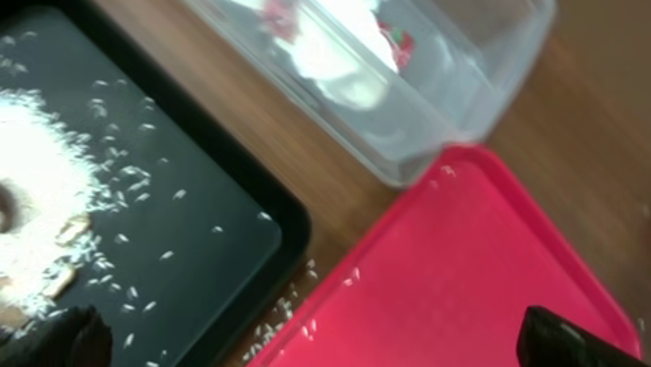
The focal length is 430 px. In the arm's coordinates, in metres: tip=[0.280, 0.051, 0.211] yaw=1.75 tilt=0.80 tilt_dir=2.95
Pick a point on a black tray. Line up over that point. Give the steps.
Black tray: at (212, 287)
Where the gripper would land: (196, 307)
Offset right in the image ≈ 0.011 m
Offset up in the image ≈ 0.013 m
Image right, in the arm's axes = (cos(yaw), sin(yaw)) = (cos(1.75), sin(1.75)) = (-0.178, 0.984)
Image up, in the arm's axes = (-sin(yaw), cos(yaw)) = (-0.984, -0.178)
Move = offset right × image right + offset up × image up = 0.011 × (-0.178, 0.984) + 0.013 × (-0.984, -0.178) = (-0.015, 0.009) m
Target = tip + move = (0.280, 0.051) + (-0.015, 0.009) = (0.265, 0.060) m
Length of the move = √((-0.015)² + 0.009²) = 0.017 m
Already lined up (within 0.02 m)? 0.017 < 0.02, so yes
